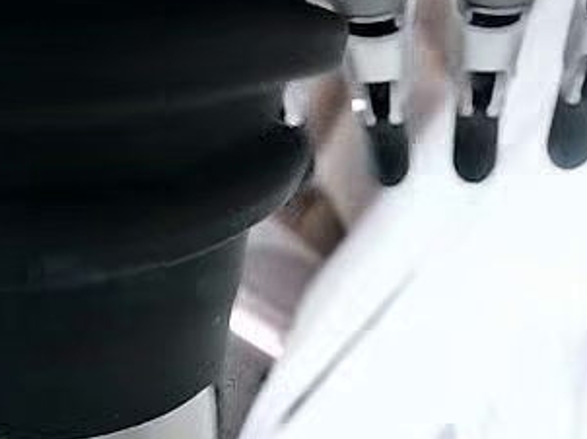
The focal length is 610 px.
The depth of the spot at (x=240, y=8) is 5 centimeters.
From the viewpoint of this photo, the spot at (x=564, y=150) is 19 centimeters away.
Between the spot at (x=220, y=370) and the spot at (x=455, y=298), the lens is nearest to the spot at (x=220, y=370).
